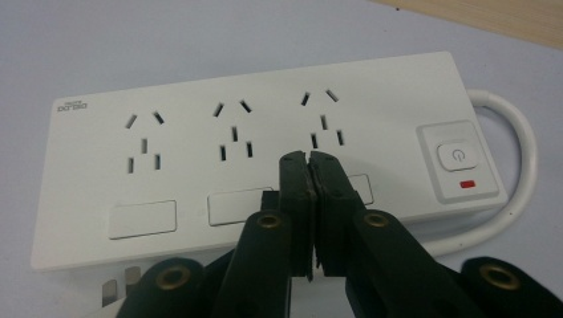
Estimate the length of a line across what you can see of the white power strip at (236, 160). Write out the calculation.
Real size ≈ 21.0 cm
Opposite edges: (43, 186), (480, 128)
Size in the image = √((480 − 43)² + (186 − 128)²) = 441 px
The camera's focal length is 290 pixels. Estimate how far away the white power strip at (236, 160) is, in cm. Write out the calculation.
Depth = focal length × real size ÷ size in the image = 290 × 21.0 ÷ 441 = 13.8 cm
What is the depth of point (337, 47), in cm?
18.7
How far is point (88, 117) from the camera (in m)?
0.144
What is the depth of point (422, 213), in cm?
12.7
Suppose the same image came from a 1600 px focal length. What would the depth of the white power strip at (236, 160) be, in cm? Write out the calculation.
Depth = focal length × real size ÷ size in the image = 1600 × 21.0 ÷ 441 = 76.2 cm
